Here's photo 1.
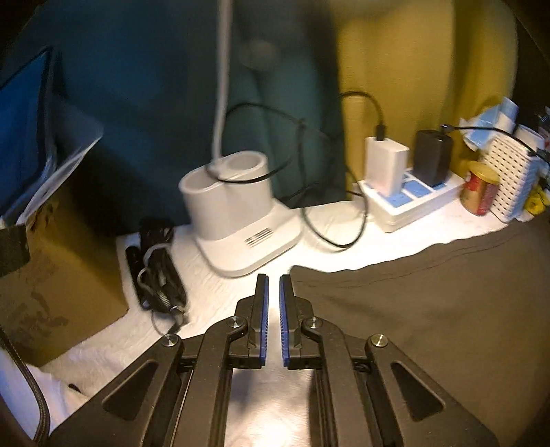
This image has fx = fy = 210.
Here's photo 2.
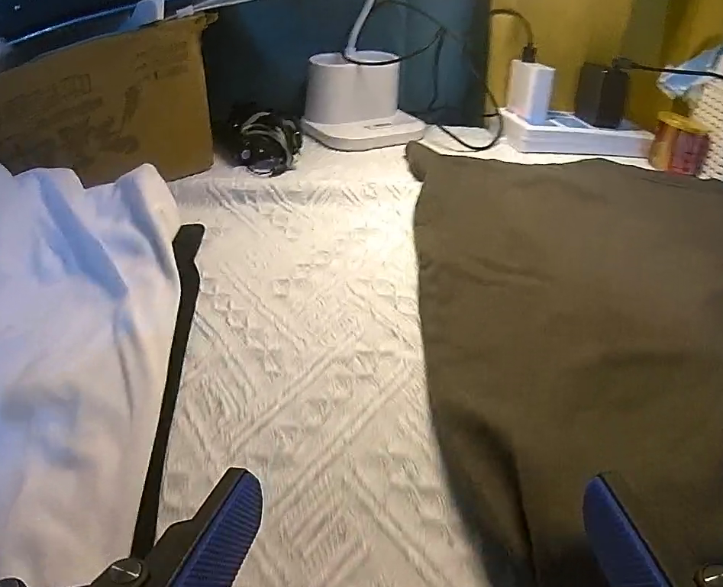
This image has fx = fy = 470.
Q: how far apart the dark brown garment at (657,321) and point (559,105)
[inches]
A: 13.3 in
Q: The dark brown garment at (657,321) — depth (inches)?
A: 8.2 in, roughly.
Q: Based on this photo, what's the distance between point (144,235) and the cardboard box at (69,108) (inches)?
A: It's about 5.4 in.
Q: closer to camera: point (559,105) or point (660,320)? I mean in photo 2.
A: That would be point (660,320).
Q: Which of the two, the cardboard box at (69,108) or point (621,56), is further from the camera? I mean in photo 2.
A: I'd go with point (621,56).
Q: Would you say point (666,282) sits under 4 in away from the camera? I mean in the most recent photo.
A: no
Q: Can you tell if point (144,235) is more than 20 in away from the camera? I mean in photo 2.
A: no
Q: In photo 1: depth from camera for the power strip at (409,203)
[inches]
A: Depth: 7.7 in.
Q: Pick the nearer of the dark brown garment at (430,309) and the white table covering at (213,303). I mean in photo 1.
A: The dark brown garment, it seems.
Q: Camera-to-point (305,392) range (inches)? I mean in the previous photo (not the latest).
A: Point (305,392) sits about 4.2 in away.
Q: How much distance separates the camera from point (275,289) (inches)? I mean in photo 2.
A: It's roughly 9.6 in from the lens.
